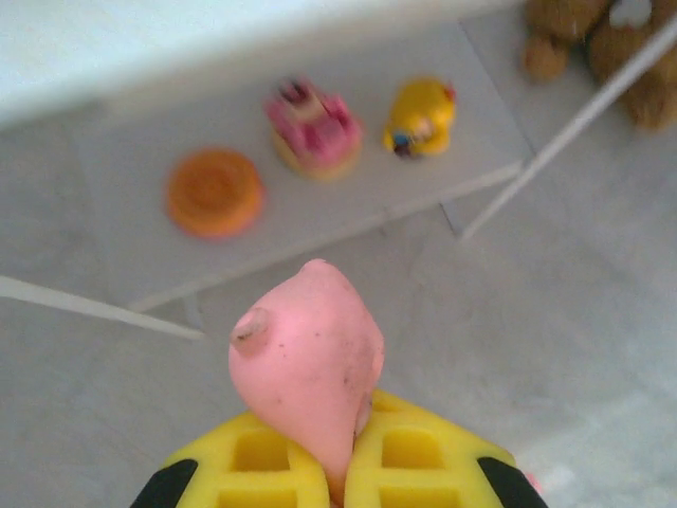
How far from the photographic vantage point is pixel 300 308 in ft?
0.226

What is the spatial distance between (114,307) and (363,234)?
26.0 centimetres

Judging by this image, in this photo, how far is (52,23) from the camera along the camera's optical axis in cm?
9.6

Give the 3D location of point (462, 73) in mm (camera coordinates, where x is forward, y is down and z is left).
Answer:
(295, -130, -93)

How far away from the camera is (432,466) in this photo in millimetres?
69

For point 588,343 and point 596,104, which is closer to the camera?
point 596,104

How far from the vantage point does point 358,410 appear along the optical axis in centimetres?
7.0

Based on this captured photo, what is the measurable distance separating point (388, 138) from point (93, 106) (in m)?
0.202

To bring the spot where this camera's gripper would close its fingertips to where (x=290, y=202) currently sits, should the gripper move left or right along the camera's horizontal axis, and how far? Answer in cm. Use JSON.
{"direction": "left", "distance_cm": 2.8}

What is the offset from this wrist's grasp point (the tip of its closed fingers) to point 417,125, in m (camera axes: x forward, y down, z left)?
(0.143, -0.109, -0.047)

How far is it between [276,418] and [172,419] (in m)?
0.370

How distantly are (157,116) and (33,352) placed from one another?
0.278 meters

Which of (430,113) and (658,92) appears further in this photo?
(658,92)

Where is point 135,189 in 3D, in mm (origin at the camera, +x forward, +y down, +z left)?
(266, -42, 126)

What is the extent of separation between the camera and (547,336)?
40.9 cm

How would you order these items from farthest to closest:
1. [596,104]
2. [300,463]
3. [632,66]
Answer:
[596,104] → [632,66] → [300,463]

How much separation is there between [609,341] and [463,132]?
0.924ft

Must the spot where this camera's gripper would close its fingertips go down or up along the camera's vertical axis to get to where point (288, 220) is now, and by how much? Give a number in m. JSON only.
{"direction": "up", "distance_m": 0.057}

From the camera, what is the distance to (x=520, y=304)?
41.7 centimetres

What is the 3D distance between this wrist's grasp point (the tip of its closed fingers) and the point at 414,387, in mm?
325

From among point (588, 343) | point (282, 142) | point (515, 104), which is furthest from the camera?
point (515, 104)

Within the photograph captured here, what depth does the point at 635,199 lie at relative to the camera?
0.449 metres

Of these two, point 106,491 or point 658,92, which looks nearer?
point 106,491

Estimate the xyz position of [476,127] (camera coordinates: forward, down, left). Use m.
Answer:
(0.283, -0.088, -0.099)

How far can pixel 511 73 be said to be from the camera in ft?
1.604

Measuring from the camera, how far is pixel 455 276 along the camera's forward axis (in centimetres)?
42.3

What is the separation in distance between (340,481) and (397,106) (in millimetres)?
213
